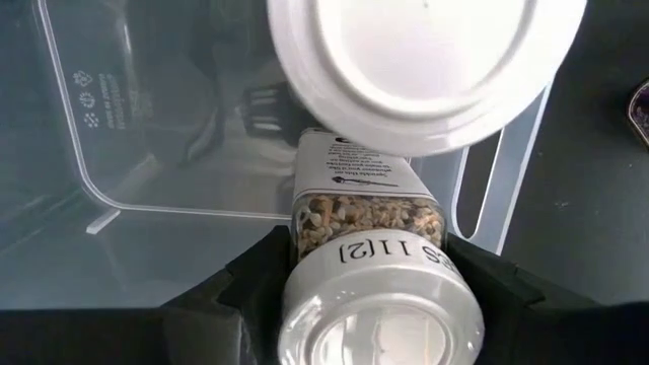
Which one is more in the foreground, the white-lidded spice jar at x=377, y=289 or the spot at x=257, y=125?
[1] the spot at x=257, y=125
[2] the white-lidded spice jar at x=377, y=289
2
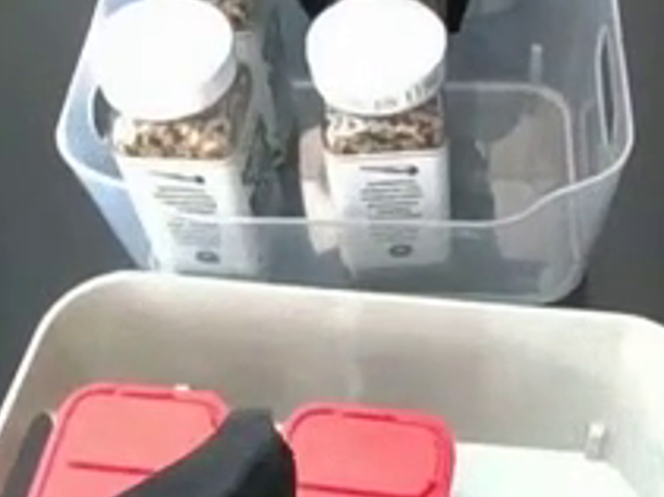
Which one is more in the foreground, the spot at x=29, y=297 or the white tray at x=643, y=391?
[1] the spot at x=29, y=297
[2] the white tray at x=643, y=391
2
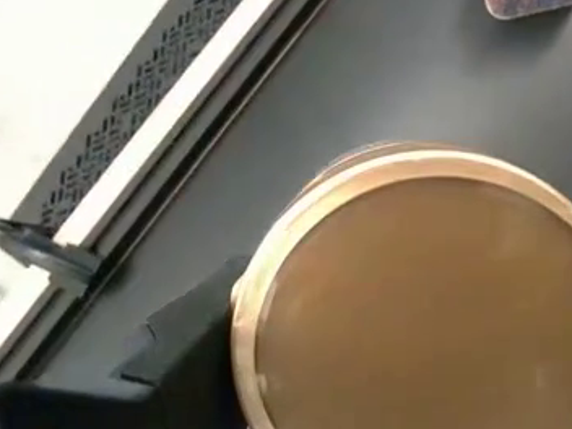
Which one is more in the foreground, the spot at x=36, y=130 or the brown-lidded jar at x=431, y=309?
[1] the spot at x=36, y=130
[2] the brown-lidded jar at x=431, y=309
2
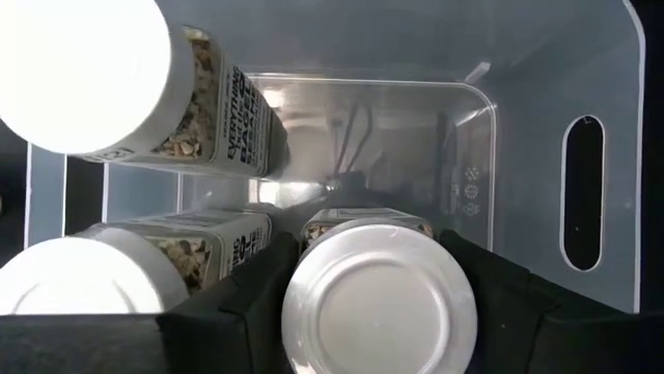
Which one is more in the foreground, the spot at x=515, y=92 or the white-lidded jar at x=379, y=301?
[1] the white-lidded jar at x=379, y=301
[2] the spot at x=515, y=92
1
